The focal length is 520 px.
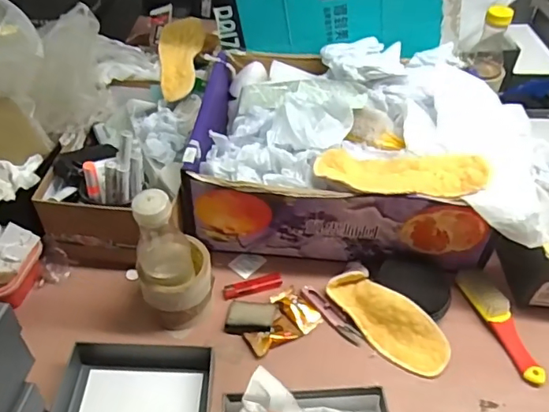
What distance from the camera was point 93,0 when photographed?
39.67 inches

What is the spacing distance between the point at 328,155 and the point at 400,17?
281 millimetres

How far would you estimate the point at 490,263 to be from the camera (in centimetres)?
73.0

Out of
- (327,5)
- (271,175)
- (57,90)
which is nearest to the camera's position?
(271,175)

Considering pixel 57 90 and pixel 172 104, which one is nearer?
pixel 57 90

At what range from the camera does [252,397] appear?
0.495m

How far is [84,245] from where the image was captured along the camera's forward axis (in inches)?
27.66

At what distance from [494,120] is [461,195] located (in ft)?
0.381

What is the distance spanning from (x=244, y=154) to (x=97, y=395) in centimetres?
33.5

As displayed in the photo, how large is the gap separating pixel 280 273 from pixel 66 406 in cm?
30.7

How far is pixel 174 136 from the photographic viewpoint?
0.777 metres

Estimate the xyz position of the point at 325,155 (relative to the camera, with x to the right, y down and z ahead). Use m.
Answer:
(0.063, -0.063, 0.660)

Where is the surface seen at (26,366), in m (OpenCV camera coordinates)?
(-0.240, 0.156, 0.497)

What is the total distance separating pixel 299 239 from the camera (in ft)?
2.303

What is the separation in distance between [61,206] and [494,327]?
22.46 inches

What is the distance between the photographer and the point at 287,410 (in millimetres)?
496

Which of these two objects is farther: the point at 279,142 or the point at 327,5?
the point at 327,5

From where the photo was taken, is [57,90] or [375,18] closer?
[57,90]

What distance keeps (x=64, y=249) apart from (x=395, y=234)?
0.442m

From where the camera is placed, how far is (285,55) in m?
0.838

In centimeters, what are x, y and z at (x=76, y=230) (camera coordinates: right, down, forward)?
(-26.8, 3.3, 69.6)

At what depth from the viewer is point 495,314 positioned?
26.16 inches

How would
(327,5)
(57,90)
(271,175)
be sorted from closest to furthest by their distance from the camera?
(271,175)
(57,90)
(327,5)
